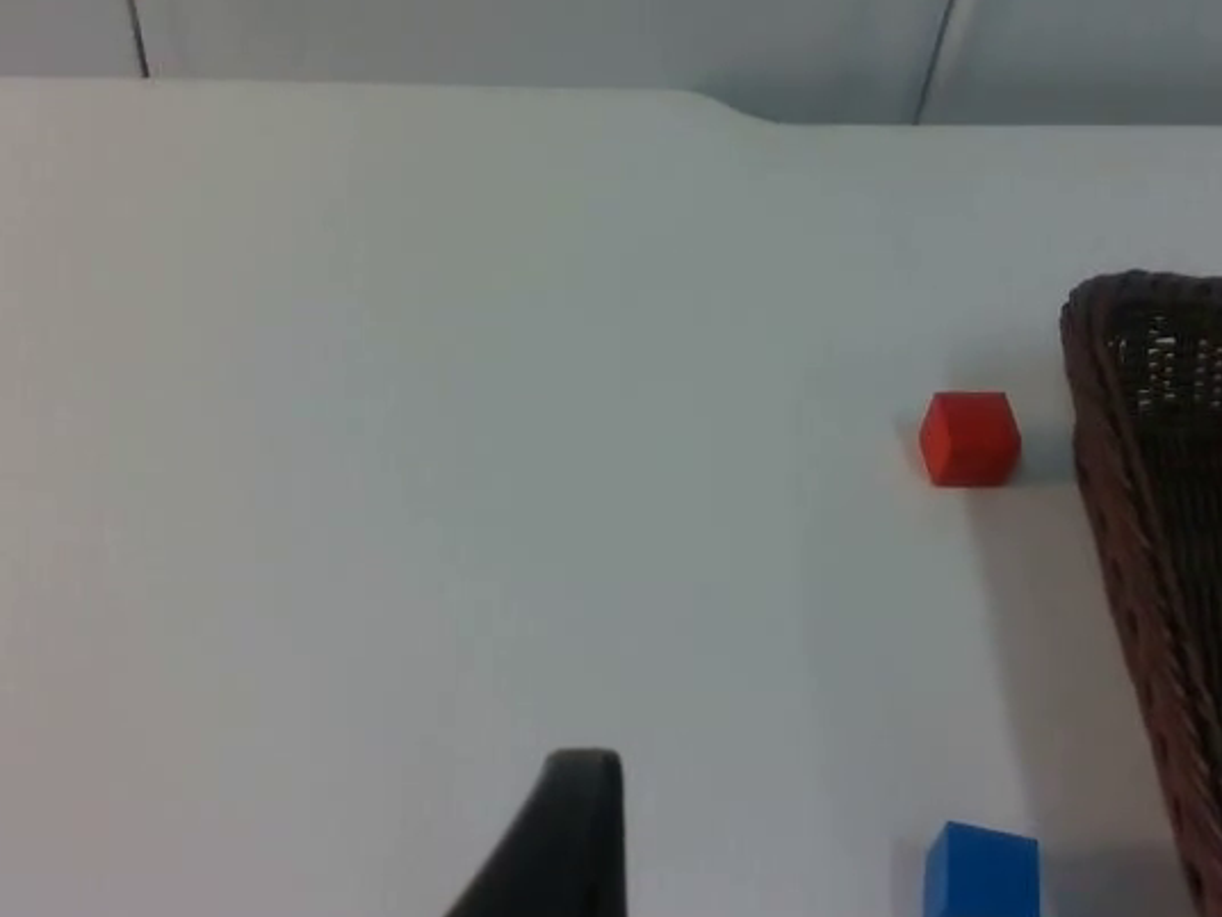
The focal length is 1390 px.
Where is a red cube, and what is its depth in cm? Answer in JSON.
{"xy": [972, 439], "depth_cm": 54.3}
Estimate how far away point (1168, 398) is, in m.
0.577
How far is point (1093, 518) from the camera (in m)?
0.544
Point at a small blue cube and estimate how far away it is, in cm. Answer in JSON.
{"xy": [981, 886], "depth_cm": 42.0}
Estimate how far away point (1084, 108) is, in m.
0.776
